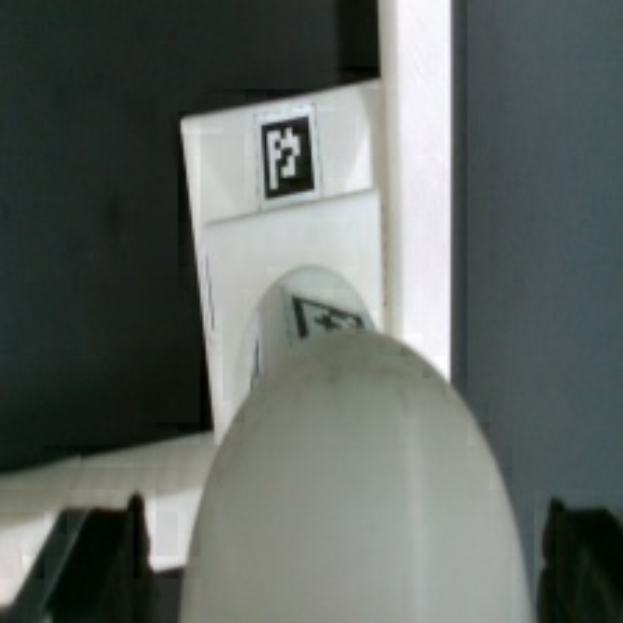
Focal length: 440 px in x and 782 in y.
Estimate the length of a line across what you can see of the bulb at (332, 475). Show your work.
Actual size ≈ 4.7 cm
Edges: (209, 475), (499, 475)
Apparent size = 499 − 209 = 290 px
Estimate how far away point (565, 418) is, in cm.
23.2
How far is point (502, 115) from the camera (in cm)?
20.1
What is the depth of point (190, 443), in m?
0.210
